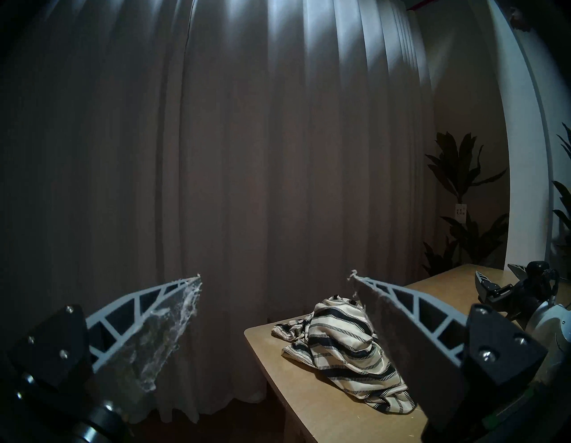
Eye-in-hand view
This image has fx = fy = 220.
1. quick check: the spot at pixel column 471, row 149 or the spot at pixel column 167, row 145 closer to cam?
spot at pixel column 167, row 145
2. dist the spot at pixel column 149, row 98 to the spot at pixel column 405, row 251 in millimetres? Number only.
1693
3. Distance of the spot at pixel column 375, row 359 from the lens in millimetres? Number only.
282
